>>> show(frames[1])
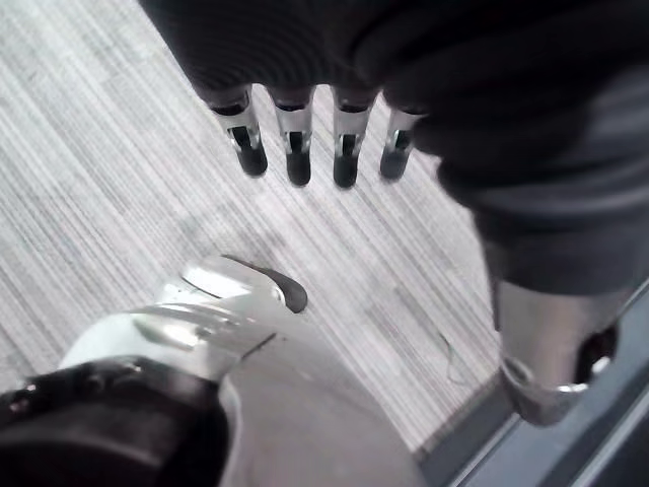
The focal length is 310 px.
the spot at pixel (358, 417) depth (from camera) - 151 mm
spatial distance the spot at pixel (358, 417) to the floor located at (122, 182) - 594 mm
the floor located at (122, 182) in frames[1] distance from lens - 549 mm
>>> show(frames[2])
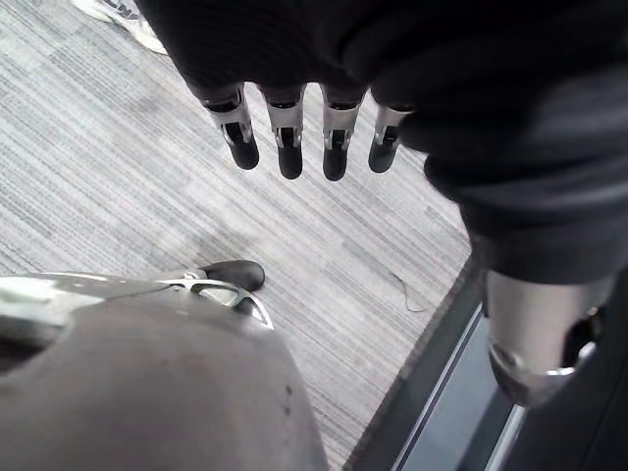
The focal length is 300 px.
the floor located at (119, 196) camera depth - 530 mm
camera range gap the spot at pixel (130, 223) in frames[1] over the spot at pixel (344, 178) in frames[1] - 353 mm
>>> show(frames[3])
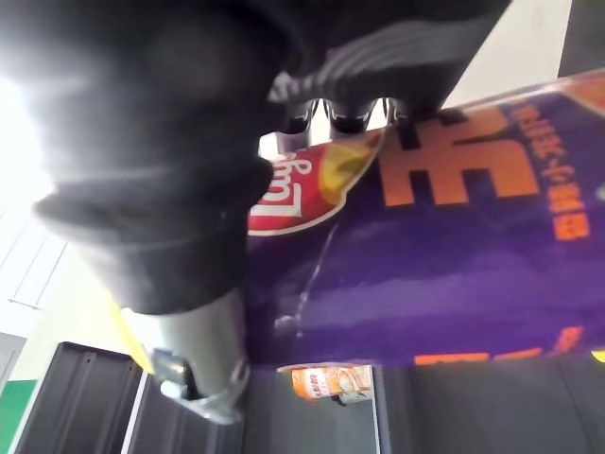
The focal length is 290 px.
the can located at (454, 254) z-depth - 72 mm
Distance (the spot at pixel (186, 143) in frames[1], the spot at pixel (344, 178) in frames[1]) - 500 mm
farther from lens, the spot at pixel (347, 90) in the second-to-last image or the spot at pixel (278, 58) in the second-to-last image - the spot at pixel (347, 90) in the second-to-last image
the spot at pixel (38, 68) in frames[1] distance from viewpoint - 547 mm
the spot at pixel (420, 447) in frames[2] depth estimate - 477 mm
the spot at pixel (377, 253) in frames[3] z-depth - 77 mm
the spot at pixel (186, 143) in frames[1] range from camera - 572 mm
